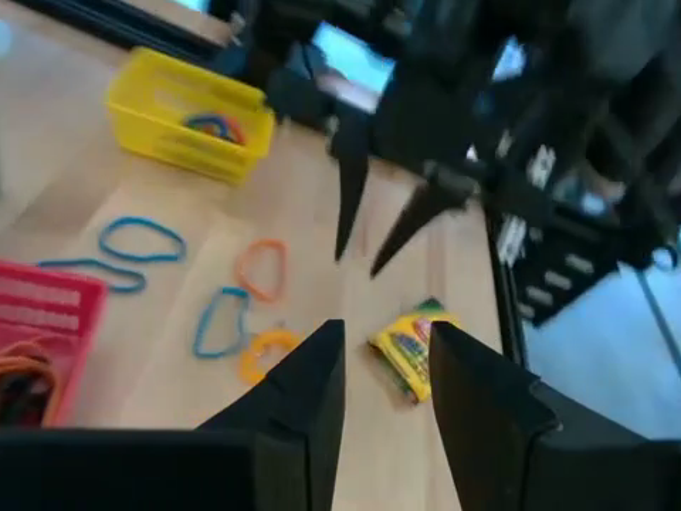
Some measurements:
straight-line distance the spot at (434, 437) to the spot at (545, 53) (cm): 31
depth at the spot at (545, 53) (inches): 9
